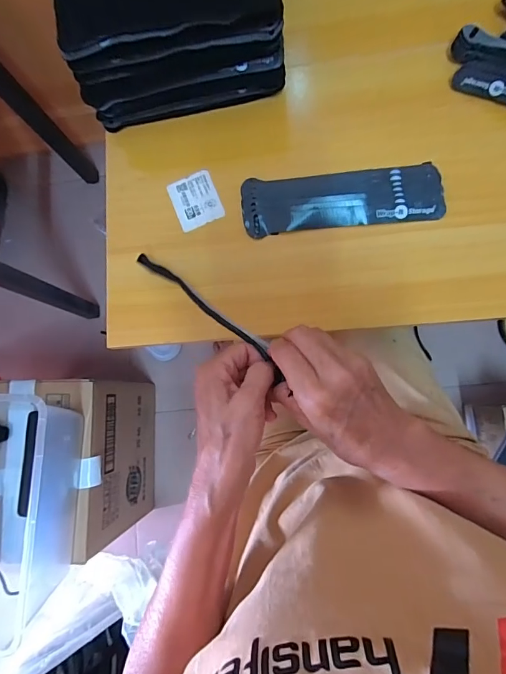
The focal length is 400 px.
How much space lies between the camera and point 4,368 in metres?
1.098

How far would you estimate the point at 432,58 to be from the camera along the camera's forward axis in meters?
0.431

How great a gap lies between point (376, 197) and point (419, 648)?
36.6 centimetres

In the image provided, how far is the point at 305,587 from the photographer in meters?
0.227

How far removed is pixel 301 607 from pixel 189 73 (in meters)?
0.464

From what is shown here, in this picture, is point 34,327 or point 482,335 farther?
point 34,327

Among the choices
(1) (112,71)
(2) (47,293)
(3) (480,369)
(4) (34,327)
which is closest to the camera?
(1) (112,71)

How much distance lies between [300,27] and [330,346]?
1.430ft

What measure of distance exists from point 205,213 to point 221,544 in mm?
319

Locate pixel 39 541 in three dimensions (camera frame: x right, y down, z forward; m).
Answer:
(-0.312, 0.299, 0.585)

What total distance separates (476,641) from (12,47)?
3.344ft

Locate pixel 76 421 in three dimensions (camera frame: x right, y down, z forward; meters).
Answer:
(-0.277, 0.133, 0.629)

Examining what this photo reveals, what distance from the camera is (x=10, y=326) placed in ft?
3.653

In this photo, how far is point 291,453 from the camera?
1.426ft

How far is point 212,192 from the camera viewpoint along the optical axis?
436 millimetres

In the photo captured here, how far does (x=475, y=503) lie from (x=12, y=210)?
47.11 inches

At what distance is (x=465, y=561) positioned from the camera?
0.721ft

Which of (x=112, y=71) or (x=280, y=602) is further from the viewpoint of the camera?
(x=112, y=71)

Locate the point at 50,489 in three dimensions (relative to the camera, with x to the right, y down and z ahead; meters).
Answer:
(-0.301, 0.227, 0.594)

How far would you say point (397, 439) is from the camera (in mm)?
279

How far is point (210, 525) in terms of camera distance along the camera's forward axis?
27.4 cm

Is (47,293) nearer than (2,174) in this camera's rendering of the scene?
Yes

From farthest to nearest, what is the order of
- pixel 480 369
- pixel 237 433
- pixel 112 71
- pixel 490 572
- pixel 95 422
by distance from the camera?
pixel 480 369
pixel 95 422
pixel 112 71
pixel 237 433
pixel 490 572
